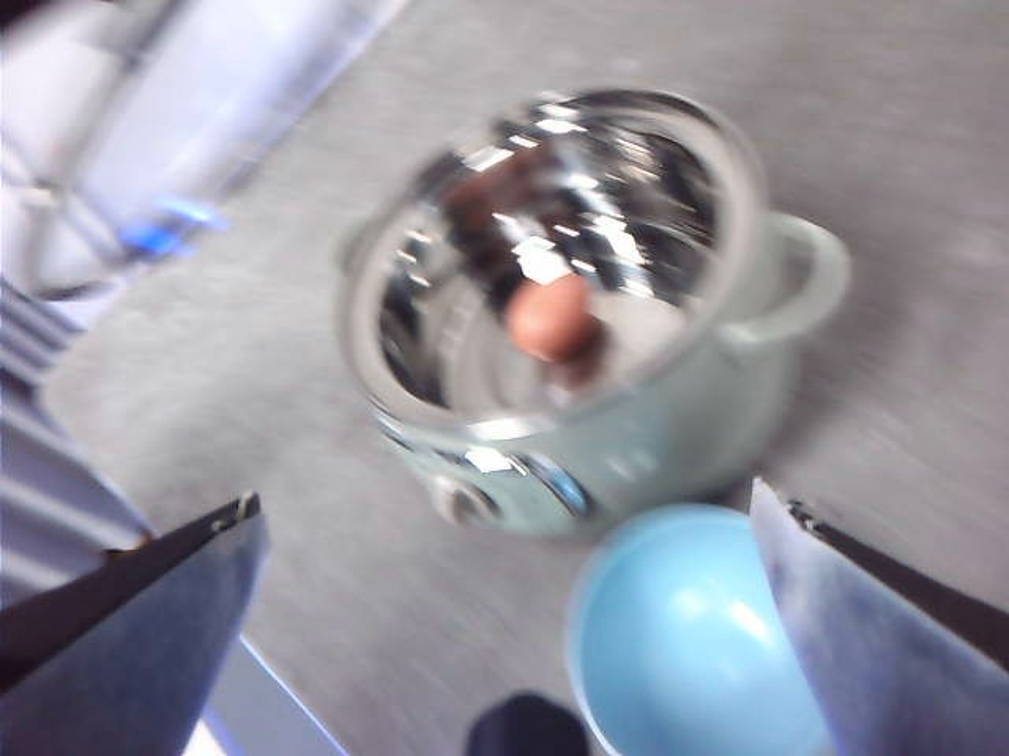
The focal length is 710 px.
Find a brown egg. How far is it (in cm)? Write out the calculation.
Pixel: (552, 323)
Opposite edges: (508, 329), (588, 310)
Span in the image = sqrt((588 - 508)**2 + (329 - 310)**2) = 82 px
Real span ~ 4.8 cm
Distance from the camera = focal length * real span / span in the image = 710 * 4.8 / 82 = 41.6 cm
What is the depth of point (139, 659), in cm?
9.1
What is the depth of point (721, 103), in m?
0.587
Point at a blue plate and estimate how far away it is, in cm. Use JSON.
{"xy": [681, 660], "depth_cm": 35.3}
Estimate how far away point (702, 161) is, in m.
0.366
